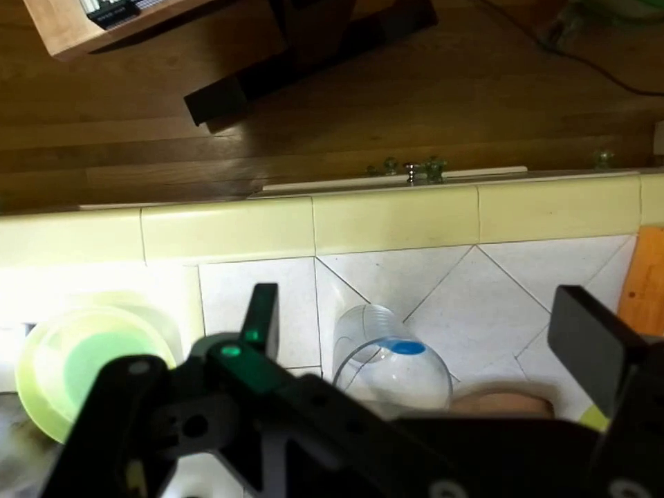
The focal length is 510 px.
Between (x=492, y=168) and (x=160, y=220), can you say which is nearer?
(x=160, y=220)

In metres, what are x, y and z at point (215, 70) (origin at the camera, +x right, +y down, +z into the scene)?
(-0.303, -0.464, 1.311)

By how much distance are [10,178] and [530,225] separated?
4.466ft

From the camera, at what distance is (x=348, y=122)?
1.339 metres

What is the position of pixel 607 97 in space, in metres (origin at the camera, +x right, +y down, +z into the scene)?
(0.723, -0.399, 1.356)

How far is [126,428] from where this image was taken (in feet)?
0.290

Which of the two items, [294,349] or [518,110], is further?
[518,110]

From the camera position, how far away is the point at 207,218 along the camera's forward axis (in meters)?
0.458

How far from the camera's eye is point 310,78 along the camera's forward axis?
4.328 feet

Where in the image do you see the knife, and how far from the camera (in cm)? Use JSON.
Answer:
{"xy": [406, 348], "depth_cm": 35.0}

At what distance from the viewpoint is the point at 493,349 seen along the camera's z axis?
19.72 inches

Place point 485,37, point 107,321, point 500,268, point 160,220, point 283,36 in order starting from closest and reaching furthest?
1. point 160,220
2. point 500,268
3. point 107,321
4. point 283,36
5. point 485,37

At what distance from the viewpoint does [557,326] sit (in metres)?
0.159

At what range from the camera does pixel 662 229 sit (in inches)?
18.90

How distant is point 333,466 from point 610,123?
1527 millimetres

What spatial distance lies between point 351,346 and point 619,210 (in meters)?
0.292

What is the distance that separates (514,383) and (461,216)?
0.582ft

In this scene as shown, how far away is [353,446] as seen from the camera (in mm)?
80
